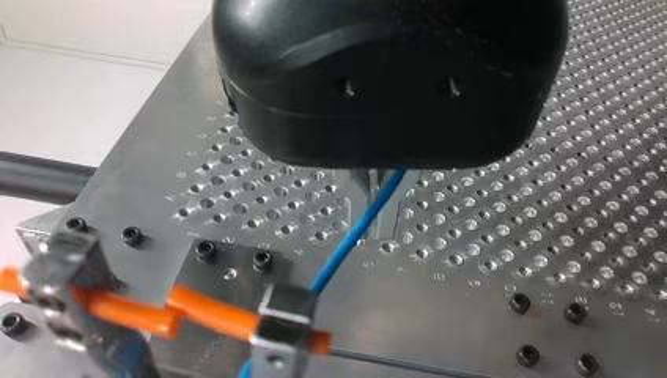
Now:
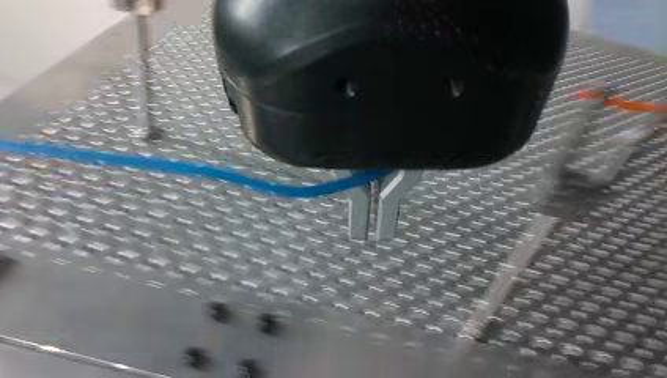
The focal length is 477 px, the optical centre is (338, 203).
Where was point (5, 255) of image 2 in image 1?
[275, 256]
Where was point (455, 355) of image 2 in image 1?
out of view
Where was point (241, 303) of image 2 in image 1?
[527, 291]
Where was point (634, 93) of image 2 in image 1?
out of view
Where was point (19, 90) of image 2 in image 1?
[183, 65]
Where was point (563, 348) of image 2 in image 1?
out of view
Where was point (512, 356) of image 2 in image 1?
out of view
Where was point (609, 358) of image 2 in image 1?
out of view
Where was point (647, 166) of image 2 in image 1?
out of view
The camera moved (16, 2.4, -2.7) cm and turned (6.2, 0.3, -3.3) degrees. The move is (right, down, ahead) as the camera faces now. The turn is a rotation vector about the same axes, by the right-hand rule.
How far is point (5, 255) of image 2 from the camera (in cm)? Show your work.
Same point in image 1: (275, 256)
Lens distortion: small
With the camera's turn undone = (275, 256) rotated by (-6.2, -0.3, 3.3) degrees = (267, 305)
Shift in x = 267 - 5 = 262 px
Pixels from centre = 267 - 338 = -71 px
Depth = (focal length × move right - pixels from centre × move ahead) / shift = (477 × 16 - (-71) × (-2.7)) / 262 = (7632 - 191.7) / 262 = 7440.3 / 262 = 28.4 cm
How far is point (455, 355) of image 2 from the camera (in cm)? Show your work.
Same point in image 1: out of view, so can't triangulate
Depth by eye ≈ 28.9 cm
